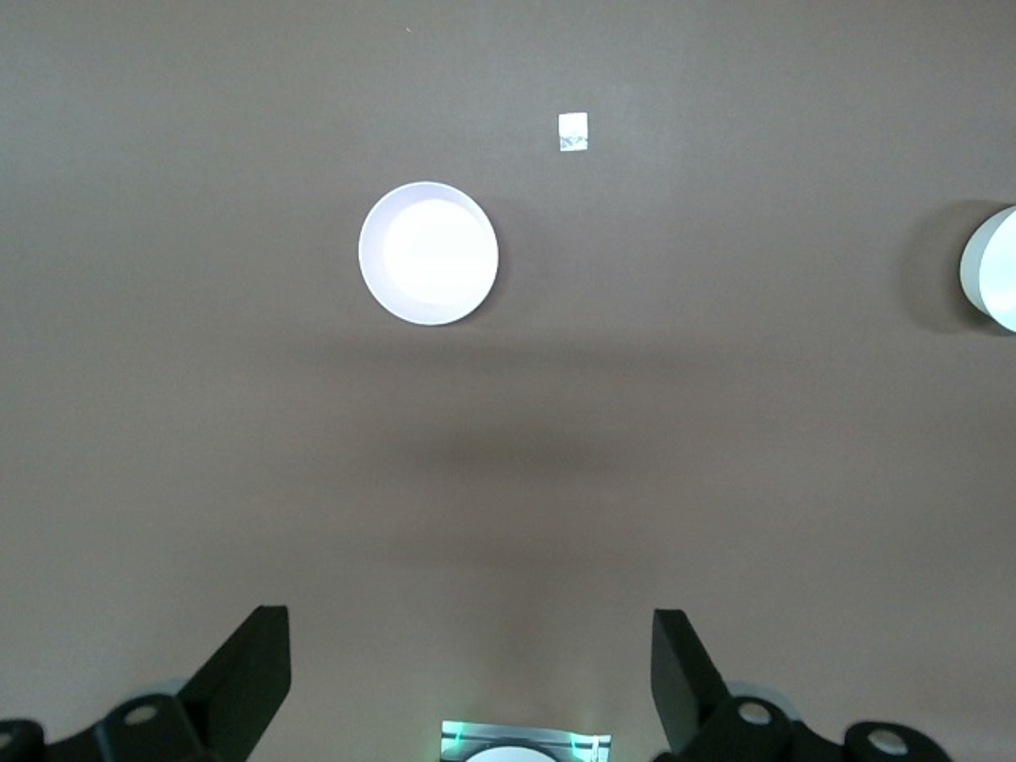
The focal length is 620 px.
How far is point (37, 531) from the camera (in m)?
0.672
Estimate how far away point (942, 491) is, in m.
0.603
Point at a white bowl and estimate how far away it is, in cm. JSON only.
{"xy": [431, 256], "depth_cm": 56.7}
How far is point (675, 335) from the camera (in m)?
0.577
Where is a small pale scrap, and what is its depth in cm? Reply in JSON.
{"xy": [573, 130], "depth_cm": 53.2}
